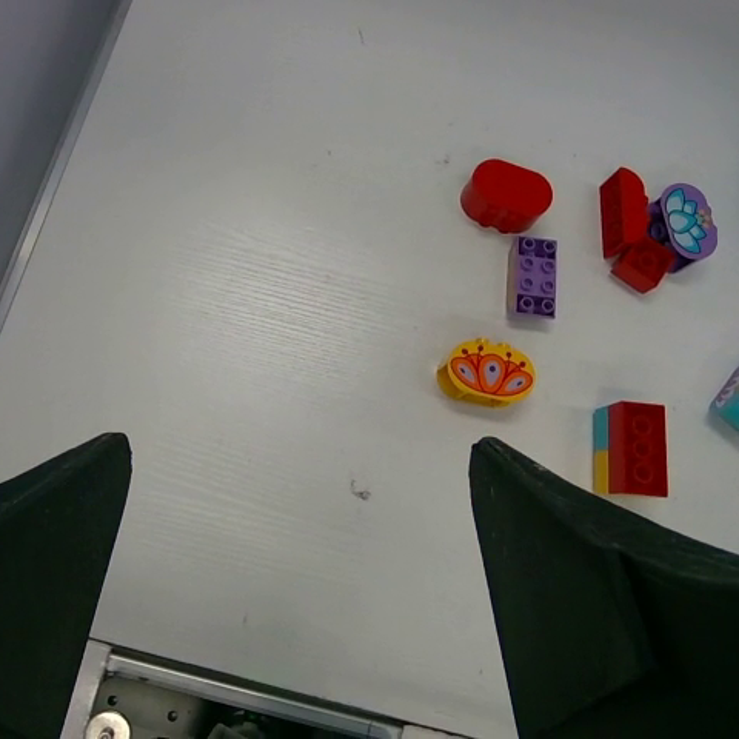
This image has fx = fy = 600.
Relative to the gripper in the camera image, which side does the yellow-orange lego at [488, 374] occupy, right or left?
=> Right
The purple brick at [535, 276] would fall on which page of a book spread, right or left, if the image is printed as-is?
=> Right
